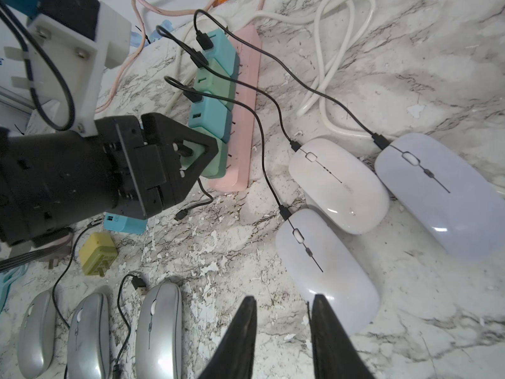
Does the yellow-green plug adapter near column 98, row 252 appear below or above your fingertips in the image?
above
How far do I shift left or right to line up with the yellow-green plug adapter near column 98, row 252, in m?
left 0.258 m
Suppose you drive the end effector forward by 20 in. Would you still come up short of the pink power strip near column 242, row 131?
no
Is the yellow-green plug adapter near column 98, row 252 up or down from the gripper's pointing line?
down
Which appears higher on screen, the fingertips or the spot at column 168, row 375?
the fingertips
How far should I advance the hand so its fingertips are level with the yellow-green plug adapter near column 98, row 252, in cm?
about 16.6 cm
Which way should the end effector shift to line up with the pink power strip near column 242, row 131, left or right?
left
